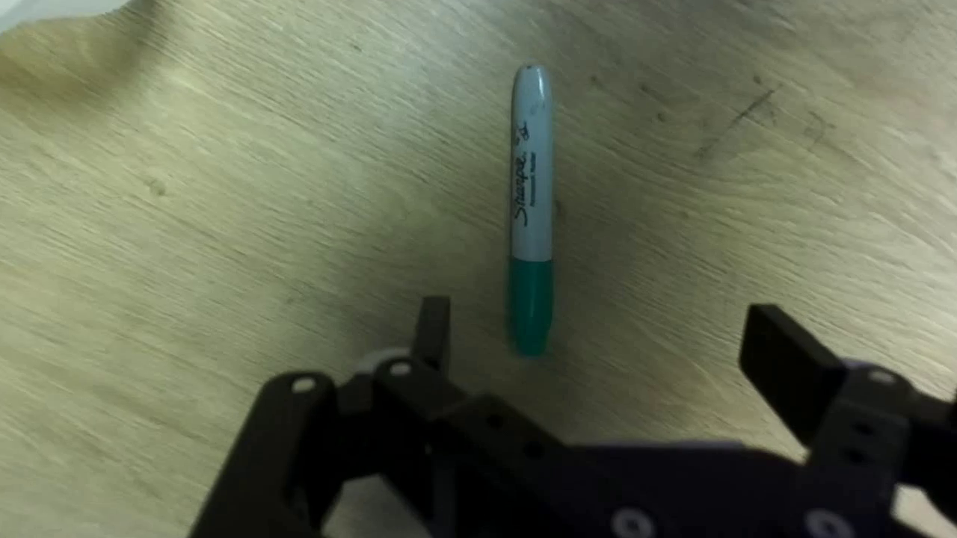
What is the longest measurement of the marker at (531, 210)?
The length of the marker at (531, 210) is about 0.140 meters.

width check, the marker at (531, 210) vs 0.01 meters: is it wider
Yes.

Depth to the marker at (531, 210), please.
The z-distance from the camera to the marker at (531, 210) is 0.255 meters.

